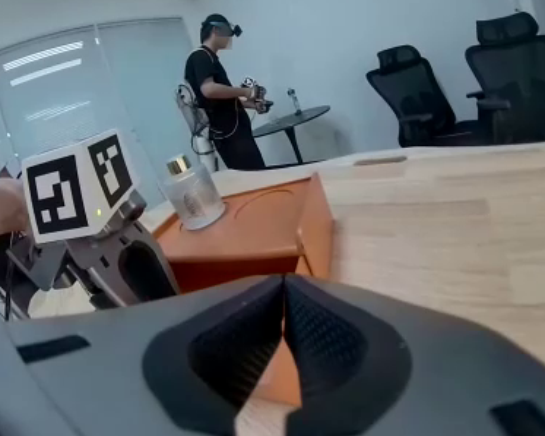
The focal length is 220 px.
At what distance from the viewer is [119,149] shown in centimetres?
17.2

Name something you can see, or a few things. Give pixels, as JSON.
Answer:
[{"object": "person", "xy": [221, 106]}]

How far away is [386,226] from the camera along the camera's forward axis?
272mm

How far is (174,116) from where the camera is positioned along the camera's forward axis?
6.856 ft

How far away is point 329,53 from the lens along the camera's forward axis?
5.023 ft

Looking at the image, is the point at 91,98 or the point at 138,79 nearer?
the point at 91,98

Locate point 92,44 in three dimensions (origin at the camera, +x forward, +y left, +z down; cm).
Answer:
(133.5, 174.8, -149.8)

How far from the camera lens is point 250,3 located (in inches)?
61.23

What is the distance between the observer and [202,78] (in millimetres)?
1115

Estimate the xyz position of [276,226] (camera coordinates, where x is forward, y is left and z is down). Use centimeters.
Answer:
(24.2, -0.5, 0.9)

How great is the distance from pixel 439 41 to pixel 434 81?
1.163 feet

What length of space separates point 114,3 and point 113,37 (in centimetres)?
40.7

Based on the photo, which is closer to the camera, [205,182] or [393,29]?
[205,182]

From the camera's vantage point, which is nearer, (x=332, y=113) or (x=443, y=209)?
(x=443, y=209)

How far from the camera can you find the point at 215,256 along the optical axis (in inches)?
9.31

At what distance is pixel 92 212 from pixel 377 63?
6.546ft

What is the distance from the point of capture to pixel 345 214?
330 millimetres

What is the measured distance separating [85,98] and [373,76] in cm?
239.9
